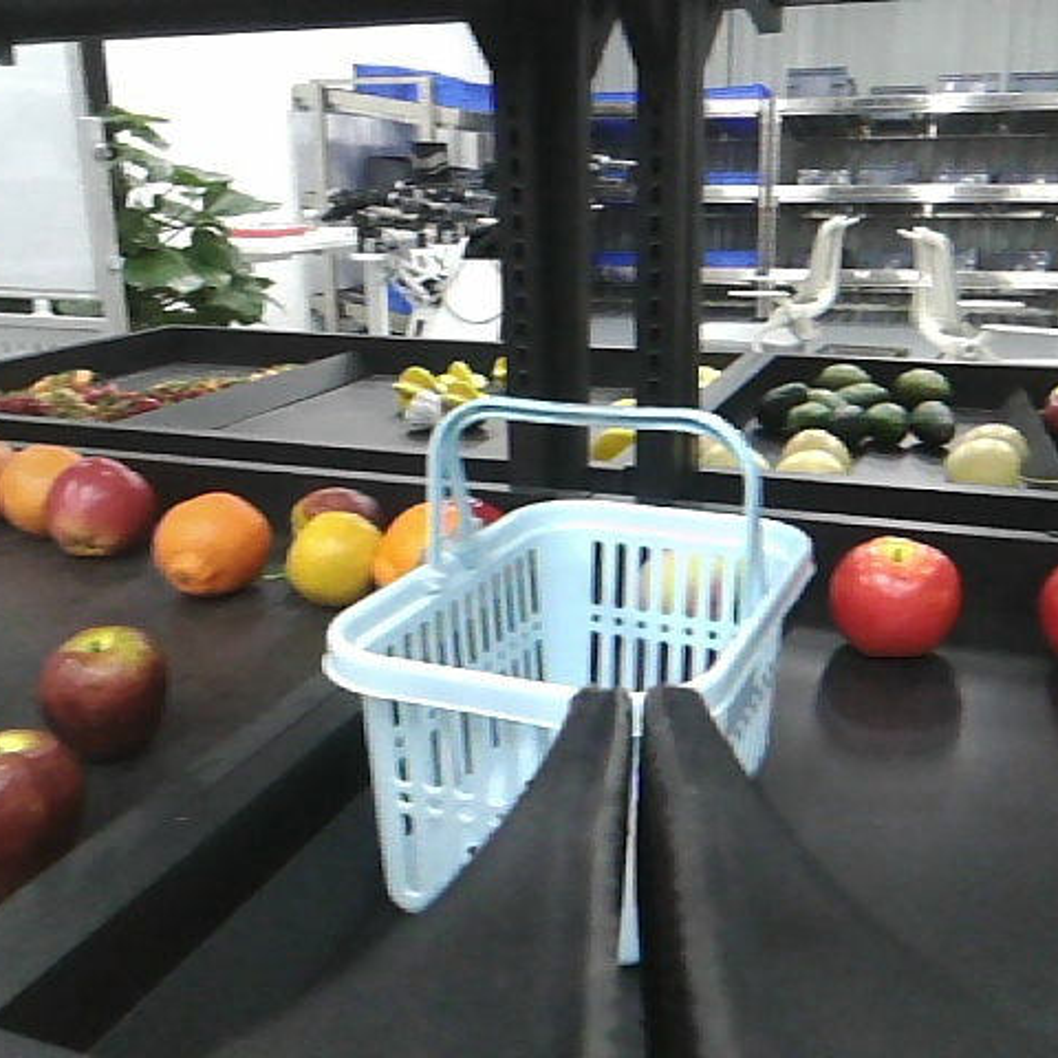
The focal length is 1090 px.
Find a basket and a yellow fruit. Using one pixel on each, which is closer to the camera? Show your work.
Basket: at (554, 600), depth ≈ 73.7 cm
Yellow fruit: at (333, 549), depth ≈ 92.9 cm
Compare the depths: 73.7 < 92.9
Closer: basket
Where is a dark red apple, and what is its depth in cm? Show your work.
Position in the image: (102, 505)
Edge pixels: (102, 457), (102, 554)
Span in the image = 554 - 457 = 97 px
Physical span ≈ 9.5 cm
Distance = focal length × physical span / span in the image = 1090 × 9.5 / 97 = 106.8 cm
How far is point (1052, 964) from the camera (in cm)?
52.7
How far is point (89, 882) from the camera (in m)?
0.478
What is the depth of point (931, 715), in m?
0.769
